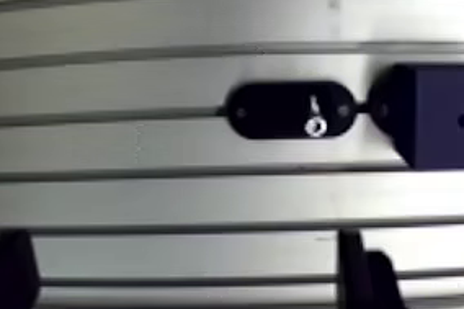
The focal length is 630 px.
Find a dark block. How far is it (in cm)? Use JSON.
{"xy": [440, 105], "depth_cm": 44.5}
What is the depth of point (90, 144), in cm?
51.2
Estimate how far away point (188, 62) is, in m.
0.500
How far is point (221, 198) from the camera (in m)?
0.528
